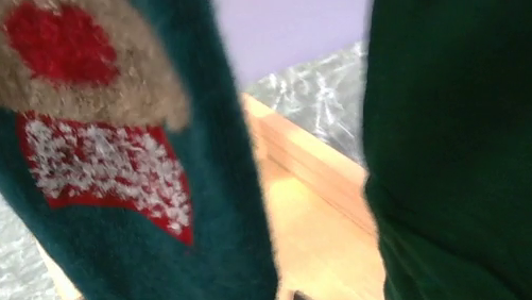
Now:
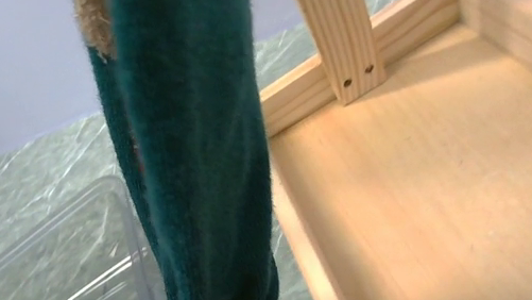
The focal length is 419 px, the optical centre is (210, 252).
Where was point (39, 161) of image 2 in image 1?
out of view
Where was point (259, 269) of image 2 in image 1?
moved
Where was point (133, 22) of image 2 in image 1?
moved
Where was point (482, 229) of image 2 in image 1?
out of view
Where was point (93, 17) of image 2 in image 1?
moved
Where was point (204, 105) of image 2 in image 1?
moved
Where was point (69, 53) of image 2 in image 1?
out of view
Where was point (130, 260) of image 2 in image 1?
out of view
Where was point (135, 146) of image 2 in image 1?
moved
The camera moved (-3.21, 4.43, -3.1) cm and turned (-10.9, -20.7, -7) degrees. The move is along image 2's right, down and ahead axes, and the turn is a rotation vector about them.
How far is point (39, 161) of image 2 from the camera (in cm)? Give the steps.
Same point in image 1: out of view, so can't triangulate
Depth ≈ 73.4 cm
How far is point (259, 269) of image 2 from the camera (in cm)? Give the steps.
Same point in image 1: it moved, so can't triangulate
Depth ≈ 12.4 cm
